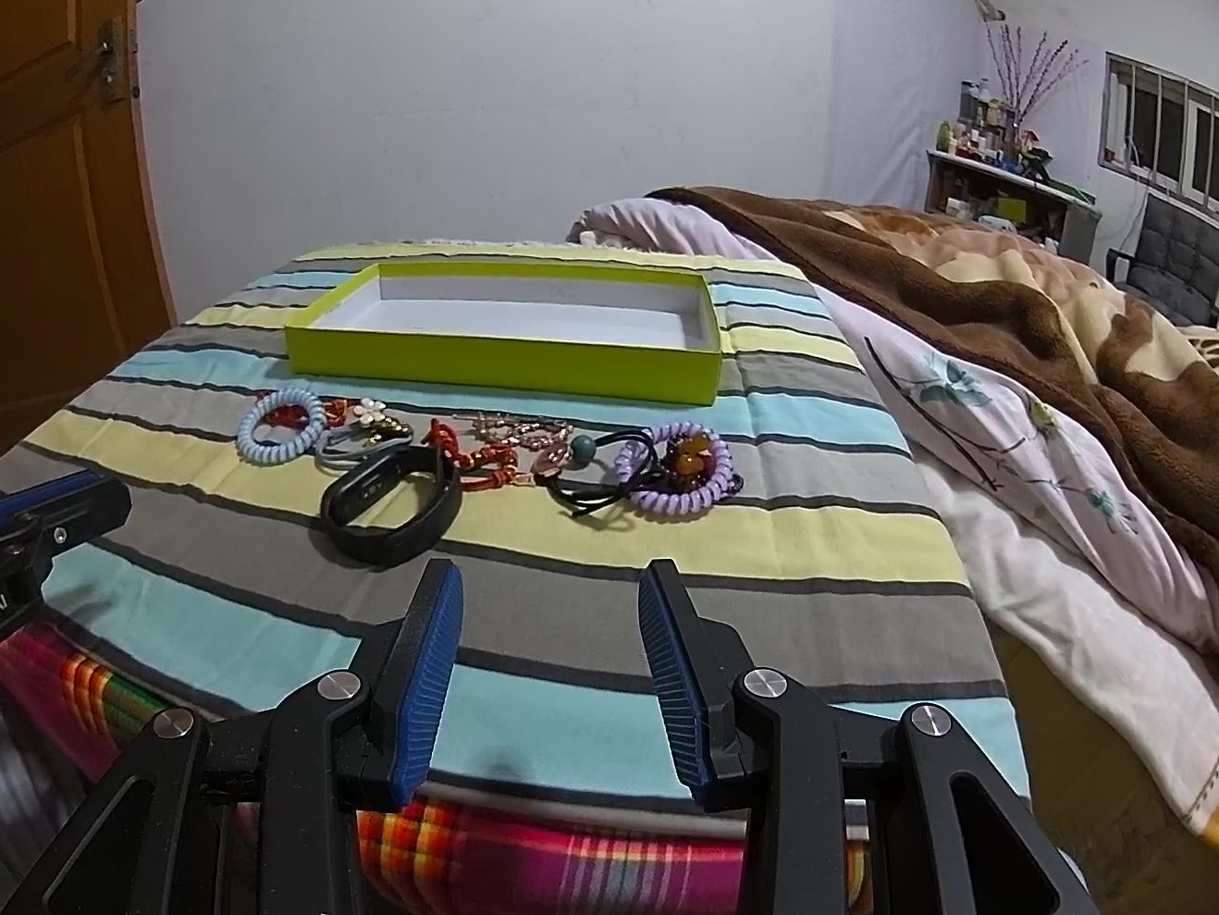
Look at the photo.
**Question:** What does the black wristband at (377,474) measure across? I need it in meters.
**Answer:** Approximately 0.063 m

**Question:** Let me know the depth of the lime-green tray at (614,349). I need it in meters.
**Answer:** Approximately 0.314 m

**Question:** What is the direct line distance between the heaped brown blanket at (1030,331) and the lime-green tray at (614,349)? I need it in meters.
**Answer:** Approximately 0.615 m

**Question:** Checking: how far is the black wristband at (377,474) from the striped cloth at (218,599)? I need it in meters.
**Answer:** Approximately 0.093 m

**Question:** How much distance separates the camera from the striped cloth at (218,599)? I need it in meters.
**Answer:** Approximately 0.196 m

